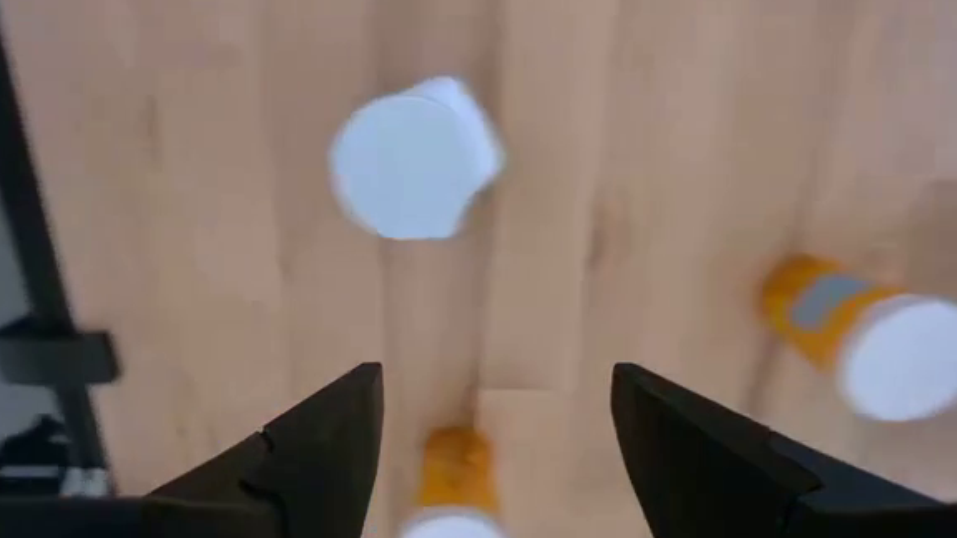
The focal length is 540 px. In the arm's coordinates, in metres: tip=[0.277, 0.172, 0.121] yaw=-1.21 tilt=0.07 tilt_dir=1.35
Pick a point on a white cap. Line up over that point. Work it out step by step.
White cap: at (912, 352)
Where the gripper would land: (494, 235)
Offset right in the picture: about 0.139 m
Offset up in the picture: about -0.023 m
Picture right, in the arm's axes = (cos(yaw), sin(yaw)) = (cos(-1.21), sin(-1.21)) = (0.353, -0.936)
Picture up, in the arm's axes = (-sin(yaw), cos(yaw)) = (0.936, 0.353)
Move = offset right * picture right + offset up * picture up = 0.139 * (0.353, -0.936) + (-0.023) * (0.936, 0.353) = (0.028, -0.138) m
New position = tip + move = (0.277, 0.172) + (0.028, -0.138) = (0.305, 0.034) m
Length of the move = sqrt(0.028^2 + (-0.138)^2) = 0.141 m
Lined up before moving (within 0.02 m)? 0.141 >= 0.02, so no
